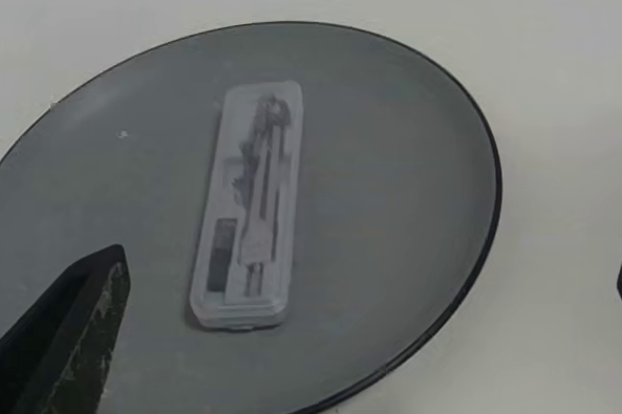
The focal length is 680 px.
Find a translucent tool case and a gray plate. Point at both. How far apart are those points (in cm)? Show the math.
Translucent tool case: pixel (249, 205), depth ~ 28.8 cm
Gray plate: pixel (382, 215), depth ~ 27.4 cm
Difference in the image plane ~ 5.5 cm
Depth difference = 28.8 - 27.4 = 1.4 cm
Total distance = sqrt(difference in the image plane**2 + depth difference**2) = sqrt(5.5**2 + 1.4**2) = 5.7 cm
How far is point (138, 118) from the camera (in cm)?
33.2
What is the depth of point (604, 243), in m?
0.259
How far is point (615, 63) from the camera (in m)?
0.318
